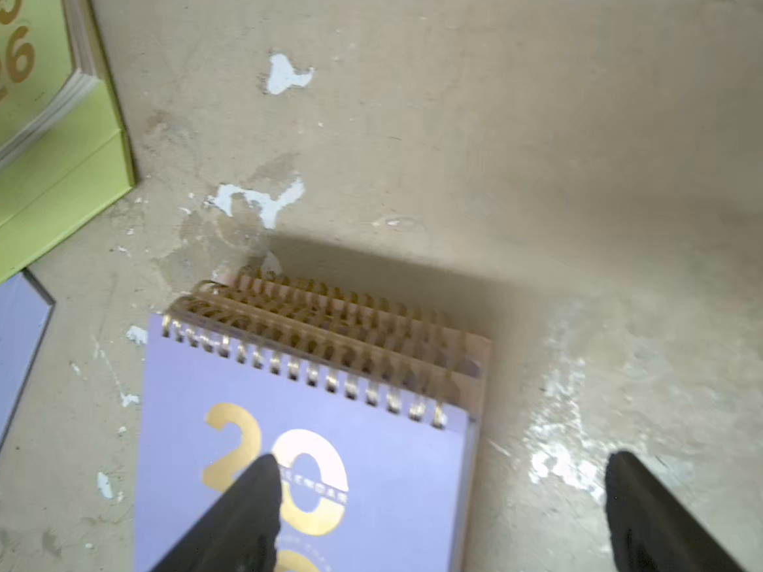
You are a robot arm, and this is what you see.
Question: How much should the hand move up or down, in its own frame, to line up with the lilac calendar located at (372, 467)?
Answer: Shift 5.4 centimetres down.

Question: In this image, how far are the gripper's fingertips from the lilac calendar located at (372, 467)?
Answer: 7.3 centimetres from the fingertips.

